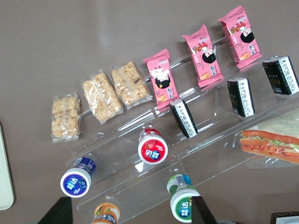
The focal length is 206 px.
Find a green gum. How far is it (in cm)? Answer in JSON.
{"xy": [182, 199], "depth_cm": 33.1}
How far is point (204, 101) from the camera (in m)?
0.53
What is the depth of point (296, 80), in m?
0.39
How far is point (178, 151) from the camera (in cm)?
55.5
